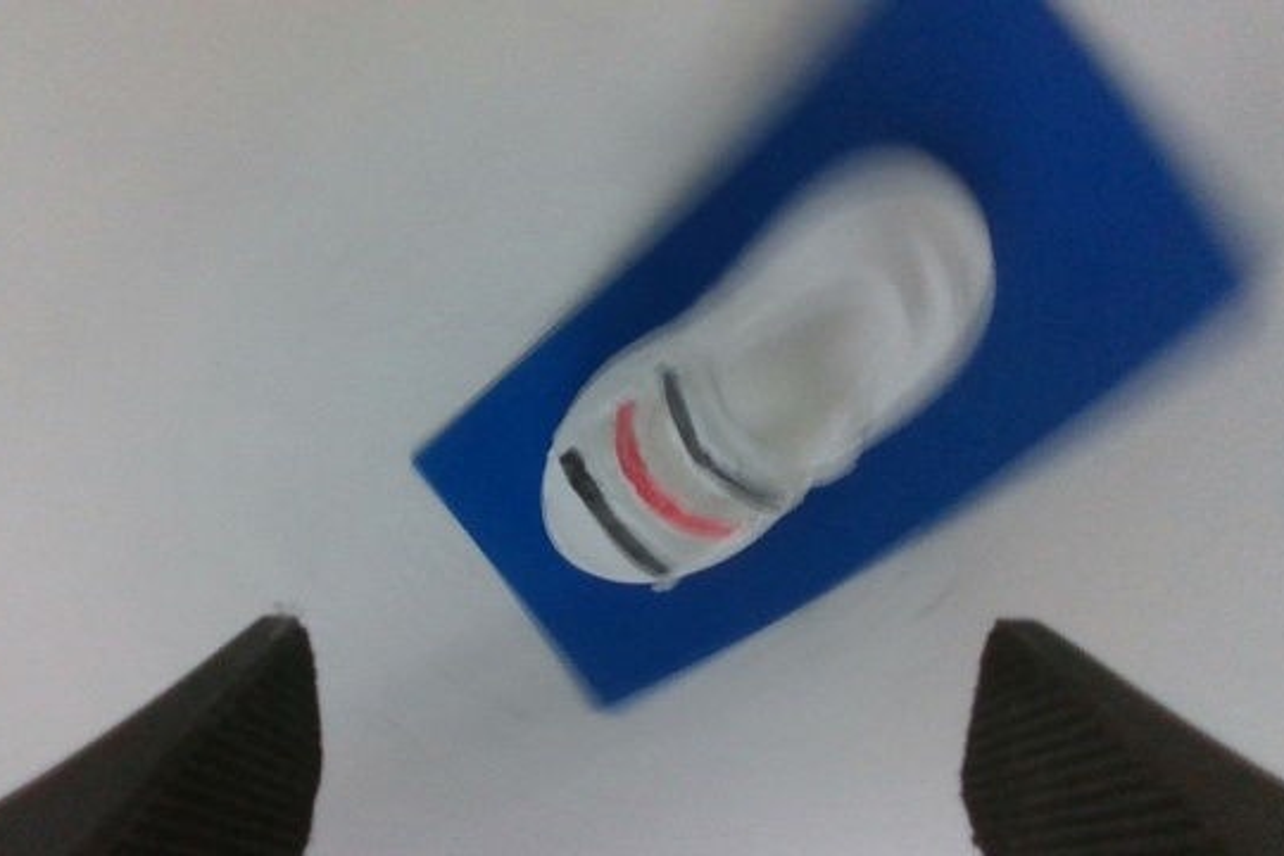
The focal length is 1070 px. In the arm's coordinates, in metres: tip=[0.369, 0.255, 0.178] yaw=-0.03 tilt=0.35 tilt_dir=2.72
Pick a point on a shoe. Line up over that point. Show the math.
Shoe: pixel (771, 391)
Where the gripper would land: (789, 462)
Offset right in the image ≈ -0.004 m
Offset up in the image ≈ 0.016 m
Image right, in the arm's axes = (cos(yaw), sin(yaw)) = (cos(-0.03), sin(-0.03)) = (1.000, -0.030)
Image up, in the arm's axes = (-sin(yaw), cos(yaw)) = (0.030, 1.000)
Move = offset right * image right + offset up * image up = -0.004 * (1.000, -0.030) + 0.016 * (0.030, 1.000) = (-0.004, 0.016) m
New position = tip + move = (0.369, 0.255) + (-0.004, 0.016) = (0.365, 0.271) m
Length of the move = sqrt((-0.004)^2 + 0.016^2) = 0.016 m
Lined up before moving (within 0.02 m)? 0.016 < 0.02, so yes
